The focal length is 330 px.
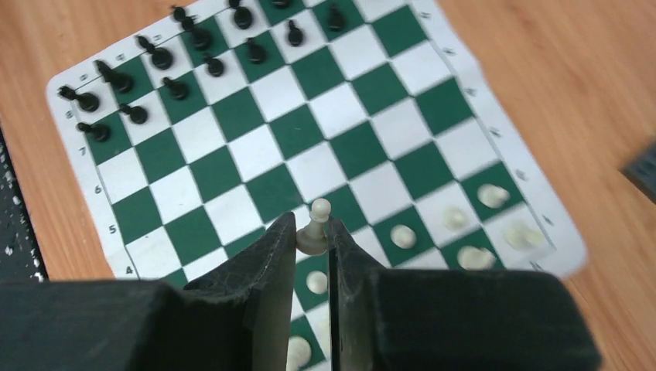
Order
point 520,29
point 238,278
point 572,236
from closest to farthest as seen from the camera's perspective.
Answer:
point 238,278, point 572,236, point 520,29

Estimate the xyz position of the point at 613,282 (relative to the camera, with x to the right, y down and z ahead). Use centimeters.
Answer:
(20.5, 7.0, 23.4)

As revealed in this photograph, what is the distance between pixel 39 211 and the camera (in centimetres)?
28.3

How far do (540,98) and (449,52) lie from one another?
0.254ft

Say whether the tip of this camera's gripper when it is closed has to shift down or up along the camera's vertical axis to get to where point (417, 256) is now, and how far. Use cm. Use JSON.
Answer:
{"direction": "down", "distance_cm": 3.7}

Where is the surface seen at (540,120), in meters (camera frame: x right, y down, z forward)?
(0.165, -0.049, 0.252)

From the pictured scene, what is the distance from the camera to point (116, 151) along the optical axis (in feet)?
0.922

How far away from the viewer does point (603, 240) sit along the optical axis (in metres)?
0.237

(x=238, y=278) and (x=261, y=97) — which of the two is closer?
(x=238, y=278)

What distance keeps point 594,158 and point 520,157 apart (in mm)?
53

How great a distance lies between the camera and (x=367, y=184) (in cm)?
25.7

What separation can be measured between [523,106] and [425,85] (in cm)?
7.6

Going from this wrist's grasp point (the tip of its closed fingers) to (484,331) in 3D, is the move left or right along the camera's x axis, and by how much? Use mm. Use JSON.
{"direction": "right", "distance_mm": 21}

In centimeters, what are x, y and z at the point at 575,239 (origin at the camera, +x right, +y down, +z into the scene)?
(18.2, 4.1, 23.8)

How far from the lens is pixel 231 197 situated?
0.873 ft

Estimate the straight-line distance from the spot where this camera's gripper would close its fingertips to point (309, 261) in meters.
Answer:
0.113

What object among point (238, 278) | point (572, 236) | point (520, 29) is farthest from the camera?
point (520, 29)

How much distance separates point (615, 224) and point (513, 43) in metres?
0.155

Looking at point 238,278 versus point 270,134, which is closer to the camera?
point 238,278

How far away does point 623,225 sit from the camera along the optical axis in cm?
23.7

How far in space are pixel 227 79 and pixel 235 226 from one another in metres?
0.123

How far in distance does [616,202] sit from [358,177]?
7.43 inches

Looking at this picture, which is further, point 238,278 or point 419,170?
point 419,170

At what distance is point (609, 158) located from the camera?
0.799 feet

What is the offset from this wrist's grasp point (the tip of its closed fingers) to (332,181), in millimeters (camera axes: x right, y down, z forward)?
(12, -20, 111)

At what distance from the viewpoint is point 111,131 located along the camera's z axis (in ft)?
0.932

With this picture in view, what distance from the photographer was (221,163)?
0.270 meters
